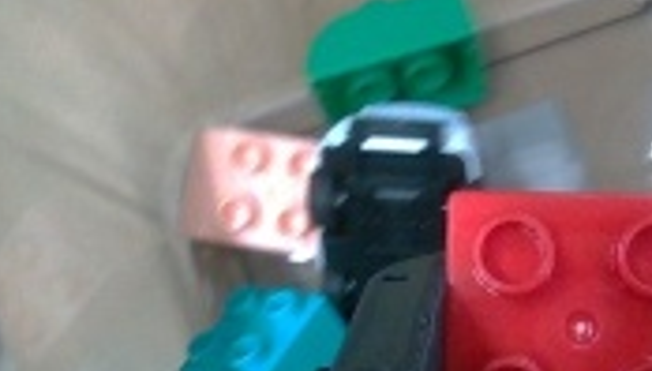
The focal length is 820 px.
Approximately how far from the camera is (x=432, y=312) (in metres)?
0.09

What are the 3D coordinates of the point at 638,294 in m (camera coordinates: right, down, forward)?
(0.038, 0.013, 0.094)

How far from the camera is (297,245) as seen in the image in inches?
9.00

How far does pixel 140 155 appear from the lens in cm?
27.3

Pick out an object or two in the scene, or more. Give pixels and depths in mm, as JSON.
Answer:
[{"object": "green brick", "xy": [402, 50], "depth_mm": 226}, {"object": "teal brick", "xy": [260, 357], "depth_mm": 206}, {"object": "pink brick", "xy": [245, 185], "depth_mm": 237}, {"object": "red four-stud brick", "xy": [582, 331], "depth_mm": 97}]

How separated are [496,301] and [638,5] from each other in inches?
7.25

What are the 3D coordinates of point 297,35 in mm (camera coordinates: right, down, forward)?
(-7, -47, 273)

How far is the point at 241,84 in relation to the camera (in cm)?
27.2

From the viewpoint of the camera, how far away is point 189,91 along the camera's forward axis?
0.28 meters

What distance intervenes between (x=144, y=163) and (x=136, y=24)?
4.7 cm

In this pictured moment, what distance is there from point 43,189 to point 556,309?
0.21 metres

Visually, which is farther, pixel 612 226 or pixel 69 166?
pixel 69 166

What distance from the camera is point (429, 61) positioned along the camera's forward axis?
231mm

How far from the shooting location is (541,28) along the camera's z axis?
255 millimetres

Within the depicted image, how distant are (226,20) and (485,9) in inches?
3.25

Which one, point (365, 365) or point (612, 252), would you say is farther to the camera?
point (612, 252)

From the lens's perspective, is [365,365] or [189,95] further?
[189,95]

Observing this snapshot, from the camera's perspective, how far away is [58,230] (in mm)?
271
